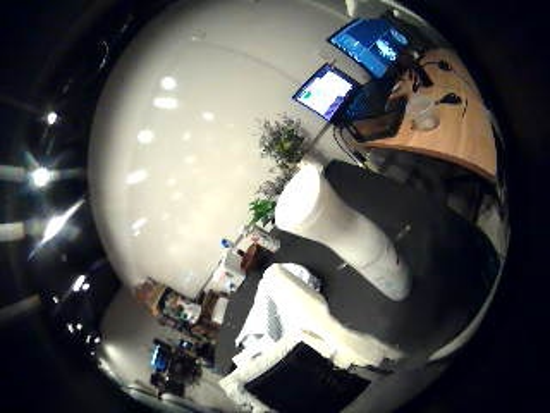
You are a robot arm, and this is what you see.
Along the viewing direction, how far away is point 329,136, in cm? 70.4
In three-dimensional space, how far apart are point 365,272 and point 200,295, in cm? 203.1
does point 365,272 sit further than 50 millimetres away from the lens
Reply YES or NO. YES
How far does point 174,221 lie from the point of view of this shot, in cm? 101.4
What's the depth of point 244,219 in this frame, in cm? 96.3
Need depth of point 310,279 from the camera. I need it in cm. 28.3
